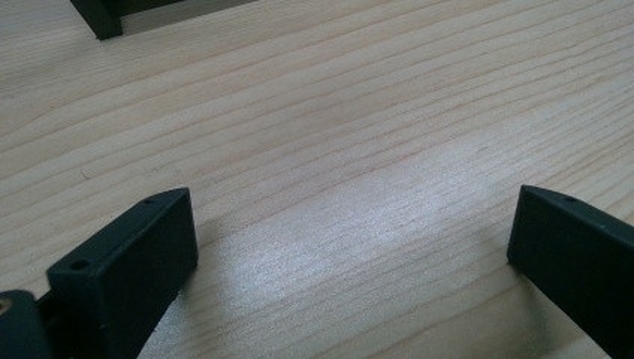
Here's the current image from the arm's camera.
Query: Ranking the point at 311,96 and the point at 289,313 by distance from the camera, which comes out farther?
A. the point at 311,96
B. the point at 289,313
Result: A. the point at 311,96
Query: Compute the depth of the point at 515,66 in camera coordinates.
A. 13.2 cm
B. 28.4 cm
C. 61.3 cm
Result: A. 13.2 cm
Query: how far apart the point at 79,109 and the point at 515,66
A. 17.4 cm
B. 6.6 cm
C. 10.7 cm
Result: A. 17.4 cm
